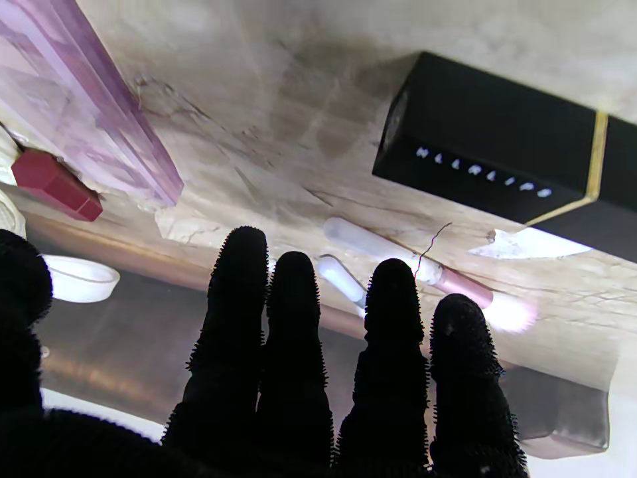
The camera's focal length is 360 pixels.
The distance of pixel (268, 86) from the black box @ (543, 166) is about 6.3cm.
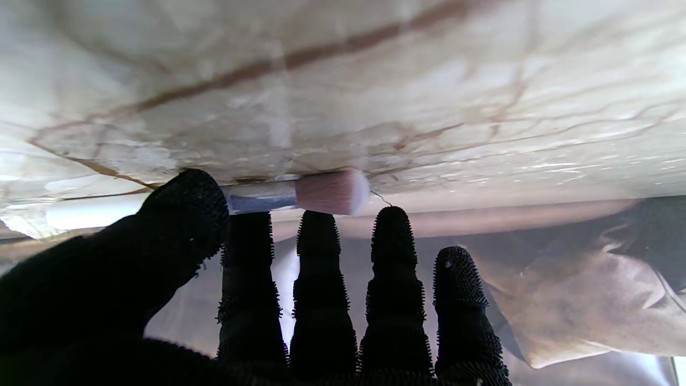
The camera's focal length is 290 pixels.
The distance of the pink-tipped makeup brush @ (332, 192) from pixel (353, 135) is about 4.3cm.
